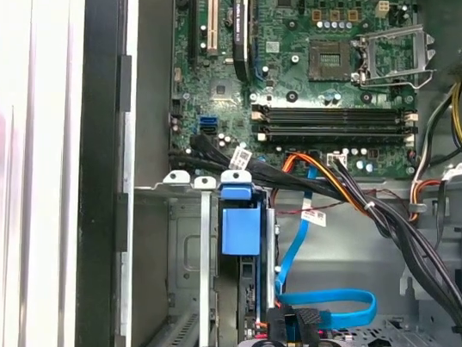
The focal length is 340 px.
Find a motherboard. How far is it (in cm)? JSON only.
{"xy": [286, 67], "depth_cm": 34.4}
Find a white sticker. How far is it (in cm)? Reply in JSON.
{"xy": [241, 158], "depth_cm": 26.7}
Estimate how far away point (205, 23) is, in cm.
33.9
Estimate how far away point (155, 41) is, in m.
0.284
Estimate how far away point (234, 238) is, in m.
0.194
